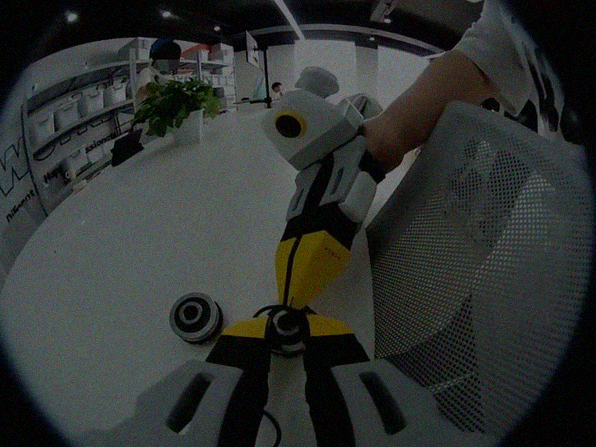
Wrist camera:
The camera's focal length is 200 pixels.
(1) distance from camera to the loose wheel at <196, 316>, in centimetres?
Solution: 12
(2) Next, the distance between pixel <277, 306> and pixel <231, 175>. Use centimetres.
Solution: 30
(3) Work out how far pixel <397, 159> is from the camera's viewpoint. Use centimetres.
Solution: 20
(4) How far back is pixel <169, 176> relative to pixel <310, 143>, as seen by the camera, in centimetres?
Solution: 23
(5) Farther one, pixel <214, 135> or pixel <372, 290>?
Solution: pixel <214, 135>
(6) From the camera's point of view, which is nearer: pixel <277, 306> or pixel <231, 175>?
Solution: pixel <277, 306>
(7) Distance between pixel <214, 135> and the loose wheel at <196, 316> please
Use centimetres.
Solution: 82
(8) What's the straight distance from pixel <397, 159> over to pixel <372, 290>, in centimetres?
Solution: 15
